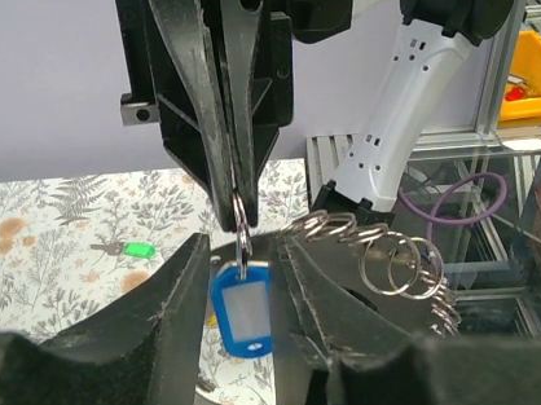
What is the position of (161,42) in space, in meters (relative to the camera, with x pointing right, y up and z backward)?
(-0.044, 0.065, -0.198)

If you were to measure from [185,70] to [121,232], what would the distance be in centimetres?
62.8

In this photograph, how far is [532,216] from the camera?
894 mm

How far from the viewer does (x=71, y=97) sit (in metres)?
0.822

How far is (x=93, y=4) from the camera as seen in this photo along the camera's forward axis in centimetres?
71.8

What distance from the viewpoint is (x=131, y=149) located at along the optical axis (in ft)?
2.950

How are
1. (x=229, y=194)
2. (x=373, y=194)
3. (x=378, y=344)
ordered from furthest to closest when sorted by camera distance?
(x=373, y=194) → (x=229, y=194) → (x=378, y=344)

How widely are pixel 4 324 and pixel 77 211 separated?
21.3cm

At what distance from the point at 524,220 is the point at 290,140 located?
0.442 m

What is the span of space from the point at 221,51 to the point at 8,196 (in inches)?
31.69

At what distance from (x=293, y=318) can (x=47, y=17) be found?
0.785 meters

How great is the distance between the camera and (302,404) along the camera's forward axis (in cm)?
7.0

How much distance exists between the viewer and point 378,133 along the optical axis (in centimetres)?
52.5

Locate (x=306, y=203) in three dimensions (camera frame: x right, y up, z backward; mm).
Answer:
(53, -1, -770)

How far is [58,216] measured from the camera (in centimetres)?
79.7

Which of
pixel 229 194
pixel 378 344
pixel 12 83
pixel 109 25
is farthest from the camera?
pixel 12 83

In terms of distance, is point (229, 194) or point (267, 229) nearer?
point (229, 194)

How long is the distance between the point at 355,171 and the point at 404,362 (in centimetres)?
51.1

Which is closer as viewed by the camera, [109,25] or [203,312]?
[203,312]

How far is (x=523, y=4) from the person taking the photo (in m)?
0.703

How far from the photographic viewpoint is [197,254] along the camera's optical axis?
4.76 inches

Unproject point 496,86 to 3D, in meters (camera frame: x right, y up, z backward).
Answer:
(0.352, 0.183, -0.792)
